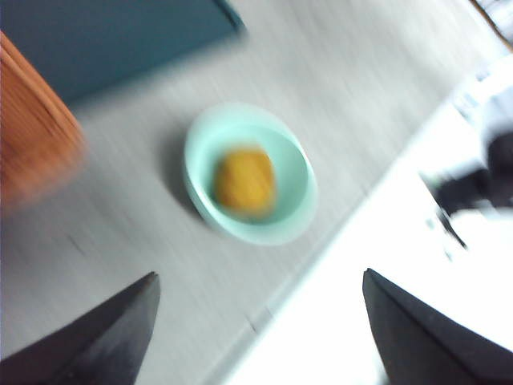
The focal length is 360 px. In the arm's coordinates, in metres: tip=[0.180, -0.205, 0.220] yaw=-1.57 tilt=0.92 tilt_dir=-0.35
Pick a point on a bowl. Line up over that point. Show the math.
Bowl: at (230, 126)
Where the gripper would land: (159, 340)
Offset right in the image ~ 0.036 m
Offset up in the image ~ 0.191 m
Image right, in the arm's axes = (cos(yaw), sin(yaw)) = (cos(-1.57), sin(-1.57)) = (0.001, -1.000)
Image up, in the arm's axes = (-sin(yaw), cos(yaw)) = (1.000, 0.001)
Move = offset right * image right + offset up * image up = 0.036 * (0.001, -1.000) + 0.191 * (1.000, 0.001) = (0.191, -0.036) m
Target = tip + move = (0.180, -0.205) + (0.191, -0.036) = (0.371, -0.241) m
Distance to move = sqrt(0.191**2 + (-0.036)**2) = 0.194 m
Lined up already (within 0.02 m)? 0.194 >= 0.02, so no
